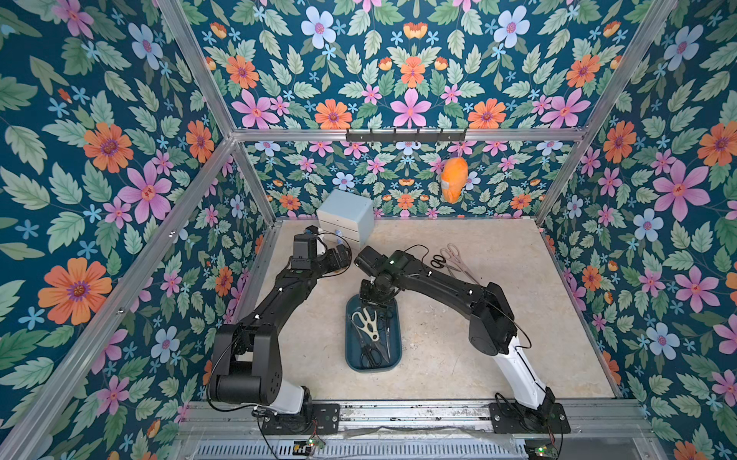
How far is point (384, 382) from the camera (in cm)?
81.8
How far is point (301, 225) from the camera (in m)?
1.21
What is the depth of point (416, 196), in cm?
117.9
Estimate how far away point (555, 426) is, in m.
0.74
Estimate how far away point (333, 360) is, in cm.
85.3
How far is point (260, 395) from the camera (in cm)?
43.7
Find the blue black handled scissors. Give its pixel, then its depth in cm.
(367, 357), 84.6 cm
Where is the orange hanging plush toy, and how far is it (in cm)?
(454, 179), 98.8 cm
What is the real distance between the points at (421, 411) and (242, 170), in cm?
100.3
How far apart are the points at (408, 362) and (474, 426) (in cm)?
23.5
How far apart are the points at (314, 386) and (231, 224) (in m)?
0.62
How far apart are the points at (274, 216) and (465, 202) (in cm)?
84.9
